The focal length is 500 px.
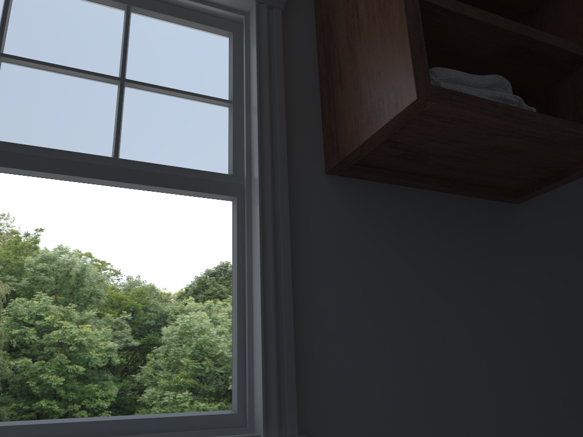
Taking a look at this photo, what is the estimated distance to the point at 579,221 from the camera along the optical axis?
1588 millimetres

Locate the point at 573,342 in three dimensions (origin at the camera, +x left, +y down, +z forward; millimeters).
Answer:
(-785, 346, 1405)

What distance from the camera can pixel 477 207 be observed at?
142 cm

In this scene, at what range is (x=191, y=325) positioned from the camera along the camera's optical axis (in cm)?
1320

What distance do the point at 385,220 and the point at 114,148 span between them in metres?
0.66

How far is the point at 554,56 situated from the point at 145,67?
2417 mm

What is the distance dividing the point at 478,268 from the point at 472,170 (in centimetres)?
26

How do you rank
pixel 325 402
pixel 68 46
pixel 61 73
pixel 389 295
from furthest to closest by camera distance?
pixel 61 73
pixel 68 46
pixel 389 295
pixel 325 402

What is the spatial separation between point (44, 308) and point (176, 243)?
3640 millimetres

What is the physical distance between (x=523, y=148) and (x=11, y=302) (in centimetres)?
1318

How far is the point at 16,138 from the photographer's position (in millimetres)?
2628

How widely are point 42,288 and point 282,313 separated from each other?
513 inches

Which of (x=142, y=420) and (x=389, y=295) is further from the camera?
(x=389, y=295)

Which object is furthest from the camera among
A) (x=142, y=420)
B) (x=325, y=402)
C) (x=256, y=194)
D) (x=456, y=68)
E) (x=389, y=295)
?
(x=456, y=68)

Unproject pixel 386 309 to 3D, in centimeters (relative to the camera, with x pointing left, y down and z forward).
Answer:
(-22, 21, 118)

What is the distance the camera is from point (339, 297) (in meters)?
1.14

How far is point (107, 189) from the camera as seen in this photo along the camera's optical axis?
46.2ft

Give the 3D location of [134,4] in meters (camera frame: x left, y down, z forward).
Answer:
(0.38, -0.52, 1.24)

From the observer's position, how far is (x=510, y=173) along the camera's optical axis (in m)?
1.32

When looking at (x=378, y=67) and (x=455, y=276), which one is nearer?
(x=378, y=67)

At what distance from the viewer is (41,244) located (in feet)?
42.1

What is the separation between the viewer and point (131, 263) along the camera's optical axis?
13.5 m

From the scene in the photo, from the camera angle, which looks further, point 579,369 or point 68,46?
point 68,46
